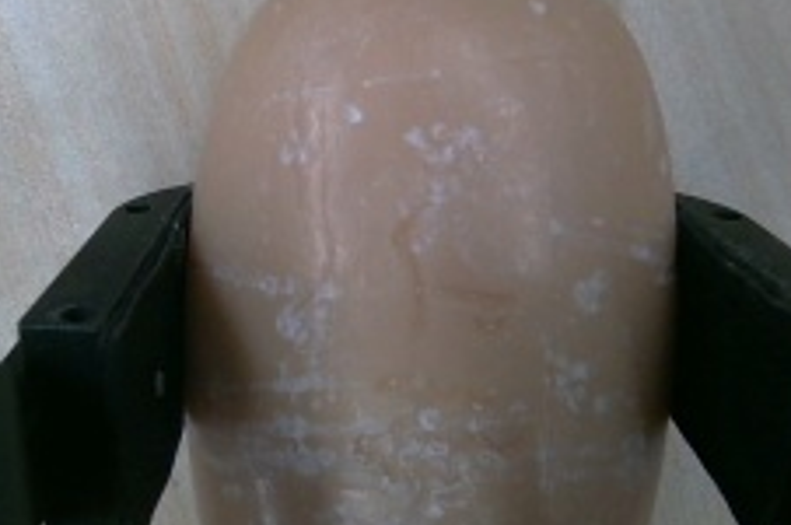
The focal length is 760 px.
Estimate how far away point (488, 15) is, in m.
0.074
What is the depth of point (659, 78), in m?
0.112
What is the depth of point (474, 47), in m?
0.072
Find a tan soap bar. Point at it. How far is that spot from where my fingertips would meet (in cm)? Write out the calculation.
Where the fingertips would meet: pixel (405, 225), depth ≈ 11.2 cm
Tan soap bar: pixel (435, 225), depth ≈ 7.0 cm
Forward = object depth − fingertip depth = 7.0 − 11.2 = -4.2 cm
Right of the fingertips ≈ 0.0 cm
Down from the fingertips ≈ -0.2 cm
Total distance = √(forward² + right² + down²) = √((-4.2)² + 0.0² + (-0.2)²) = 4.2 cm
